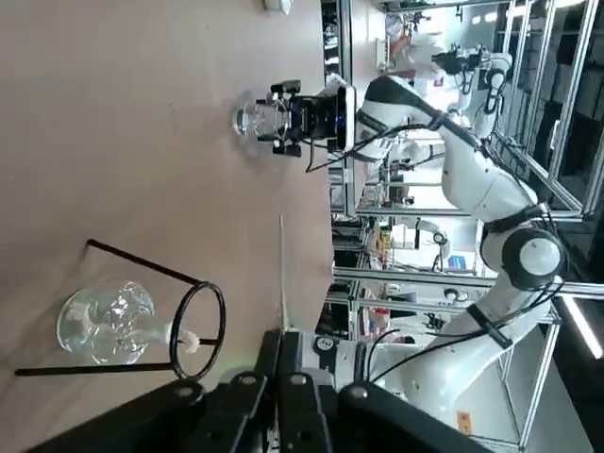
I wonder if the spot at column 44, row 174 is further away from the camera than the spot at column 215, row 37. Write 1 for yes and 0 for no.
0
Is the spot at column 210, row 308 out past 0.2 meters from the camera? Write 1 for yes and 0 for no.
1
Is the spot at column 57, row 384 nearer to the camera than the spot at column 351, row 23, or the other way round? Tell me briefly.
The spot at column 57, row 384 is in front.
Does the camera see the spot at column 235, row 436 at a greater distance than the spot at column 539, row 310? Write 1 for yes and 0 for no.
0
need distance the spot at column 57, row 384 to the spot at column 215, row 37
Tell me briefly.
The distance is about 0.485 meters.
What is the Euclidean distance between the spot at column 351, row 23 and the spot at column 235, row 436? Tell me briefly.
About 2.012 meters apart.
Give an estimate of the distance between the spot at column 539, row 310 and the spot at column 44, row 174. Tell me briefly.
Straight line: 0.838 meters.
